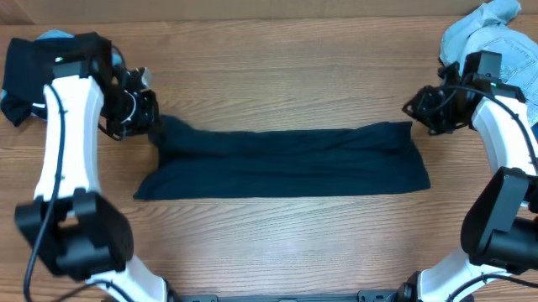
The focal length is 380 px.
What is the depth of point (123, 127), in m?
0.705
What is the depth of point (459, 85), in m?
0.725
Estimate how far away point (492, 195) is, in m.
0.468
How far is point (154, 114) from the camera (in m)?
0.690
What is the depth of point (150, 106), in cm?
69.7
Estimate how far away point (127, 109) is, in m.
0.663
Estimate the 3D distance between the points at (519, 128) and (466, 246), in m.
0.182
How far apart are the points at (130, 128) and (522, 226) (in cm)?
62.5
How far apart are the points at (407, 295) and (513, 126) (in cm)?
35.1
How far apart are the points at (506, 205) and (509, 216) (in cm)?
1.5
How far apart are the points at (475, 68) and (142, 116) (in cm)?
60.7
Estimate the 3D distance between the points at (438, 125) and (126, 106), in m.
0.607
